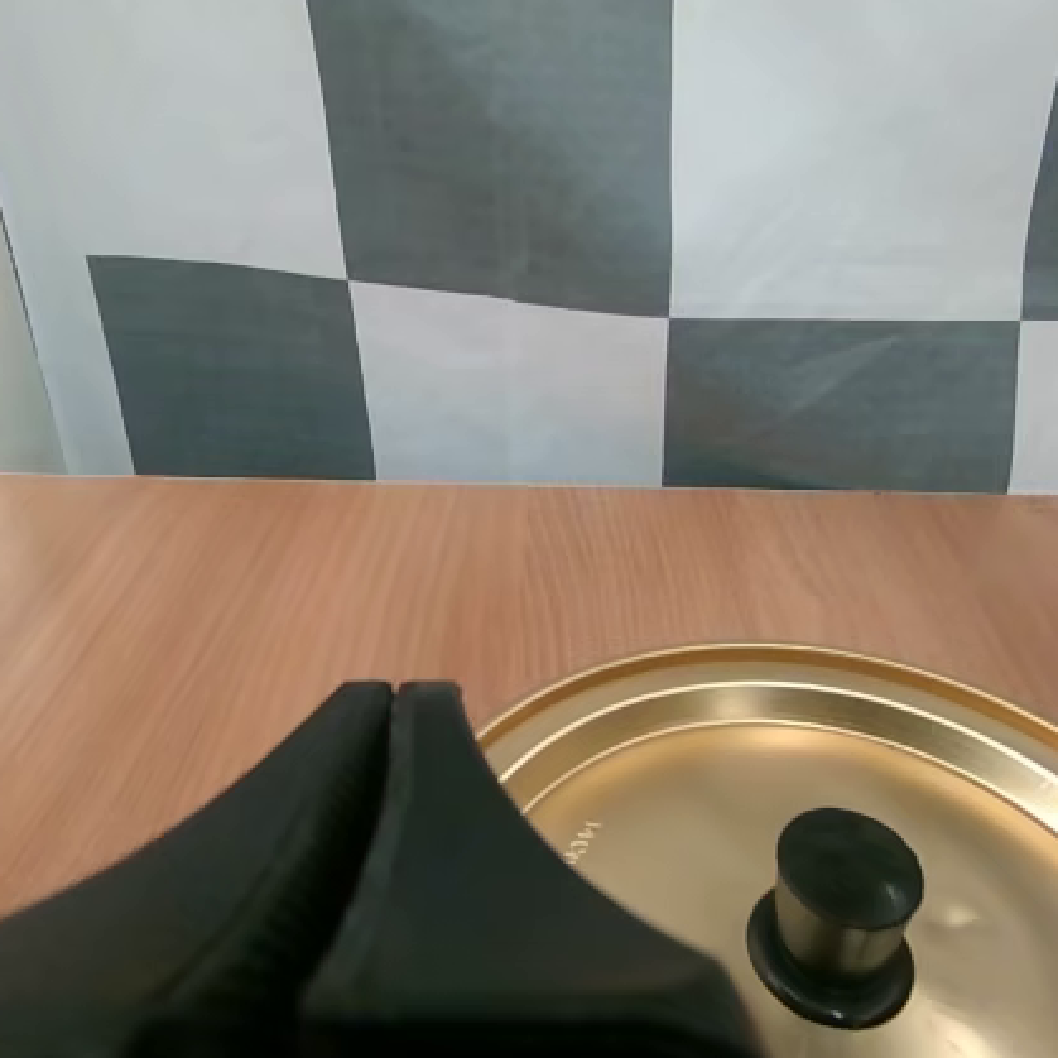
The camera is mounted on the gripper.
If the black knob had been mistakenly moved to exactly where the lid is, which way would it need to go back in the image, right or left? left
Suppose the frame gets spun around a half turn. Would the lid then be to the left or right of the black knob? left
